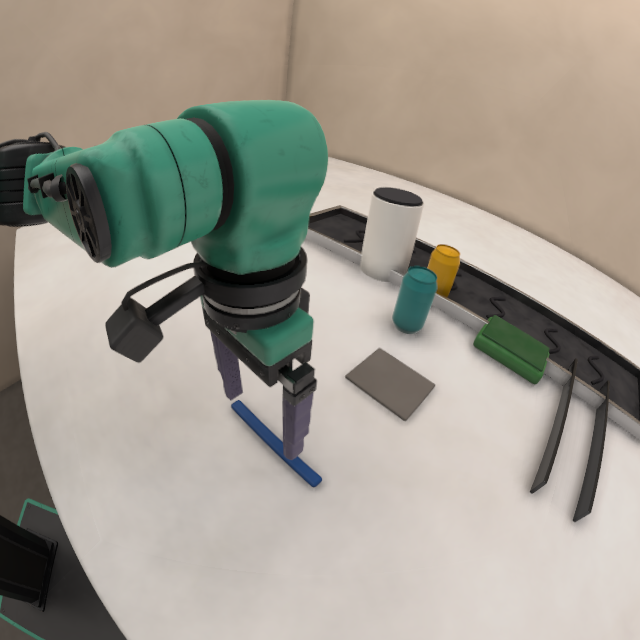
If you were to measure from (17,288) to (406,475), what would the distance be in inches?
32.66

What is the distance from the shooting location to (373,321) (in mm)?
518

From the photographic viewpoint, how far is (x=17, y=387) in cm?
107.5

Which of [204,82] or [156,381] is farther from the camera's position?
[204,82]

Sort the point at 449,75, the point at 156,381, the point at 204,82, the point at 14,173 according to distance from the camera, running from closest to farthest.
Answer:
the point at 14,173
the point at 156,381
the point at 449,75
the point at 204,82

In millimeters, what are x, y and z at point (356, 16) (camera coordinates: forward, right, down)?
(1004, 164, -1364)

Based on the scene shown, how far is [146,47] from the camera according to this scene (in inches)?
33.86

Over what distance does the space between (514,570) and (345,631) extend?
0.184 metres

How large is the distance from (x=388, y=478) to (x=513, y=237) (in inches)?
37.20

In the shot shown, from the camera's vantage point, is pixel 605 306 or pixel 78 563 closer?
pixel 78 563

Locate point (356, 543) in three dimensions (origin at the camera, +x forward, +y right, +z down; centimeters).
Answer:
(25.8, 3.5, 21.3)

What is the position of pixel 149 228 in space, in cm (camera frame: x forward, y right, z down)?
(10.5, -6.2, -3.3)

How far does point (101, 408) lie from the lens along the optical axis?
0.338 m

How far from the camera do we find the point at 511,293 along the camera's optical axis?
1.998 feet

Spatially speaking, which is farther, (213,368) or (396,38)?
(396,38)

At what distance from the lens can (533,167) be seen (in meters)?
0.895

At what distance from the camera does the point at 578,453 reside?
0.332 m

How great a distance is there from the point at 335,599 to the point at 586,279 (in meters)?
1.063

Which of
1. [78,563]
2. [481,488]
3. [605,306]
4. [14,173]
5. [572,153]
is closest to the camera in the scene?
[14,173]

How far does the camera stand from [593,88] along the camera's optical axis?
1.943ft

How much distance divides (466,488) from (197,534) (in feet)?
0.942

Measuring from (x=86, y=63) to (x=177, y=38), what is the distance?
0.408 m

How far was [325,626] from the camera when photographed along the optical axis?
0.631ft
